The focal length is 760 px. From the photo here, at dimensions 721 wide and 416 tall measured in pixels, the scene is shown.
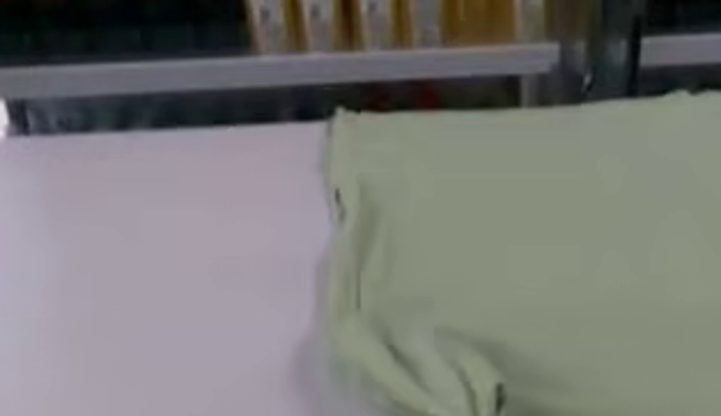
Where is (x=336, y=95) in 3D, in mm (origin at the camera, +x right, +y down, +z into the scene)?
(-36, -186, 1301)

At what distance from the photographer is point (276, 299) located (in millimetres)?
355

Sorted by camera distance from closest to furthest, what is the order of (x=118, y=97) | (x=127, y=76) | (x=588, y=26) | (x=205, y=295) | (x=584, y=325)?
(x=584, y=325) → (x=205, y=295) → (x=588, y=26) → (x=127, y=76) → (x=118, y=97)

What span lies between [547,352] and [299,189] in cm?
21.2

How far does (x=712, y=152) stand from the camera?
1.567ft

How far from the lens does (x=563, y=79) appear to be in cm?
106.0

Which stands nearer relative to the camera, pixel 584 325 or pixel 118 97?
pixel 584 325

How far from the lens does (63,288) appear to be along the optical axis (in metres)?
0.38

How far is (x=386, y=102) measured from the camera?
1269 mm

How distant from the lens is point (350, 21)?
3.582 ft

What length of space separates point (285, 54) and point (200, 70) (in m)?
0.12

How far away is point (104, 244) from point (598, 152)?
305mm

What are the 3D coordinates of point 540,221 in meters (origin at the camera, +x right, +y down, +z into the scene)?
(0.100, 0.008, 0.411)

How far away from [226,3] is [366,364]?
0.86 meters

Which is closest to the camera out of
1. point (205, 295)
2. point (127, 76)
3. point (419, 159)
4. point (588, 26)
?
point (205, 295)

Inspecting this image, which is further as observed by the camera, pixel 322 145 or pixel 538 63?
pixel 538 63

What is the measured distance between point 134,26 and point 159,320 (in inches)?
32.10

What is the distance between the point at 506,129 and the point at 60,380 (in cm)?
33.3

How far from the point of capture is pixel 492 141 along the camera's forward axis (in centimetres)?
51.1

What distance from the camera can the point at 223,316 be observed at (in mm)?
346

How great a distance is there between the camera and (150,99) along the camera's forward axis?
132.4cm

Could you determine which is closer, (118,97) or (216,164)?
(216,164)

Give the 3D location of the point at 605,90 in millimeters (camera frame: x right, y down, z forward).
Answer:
(326, -155, 991)
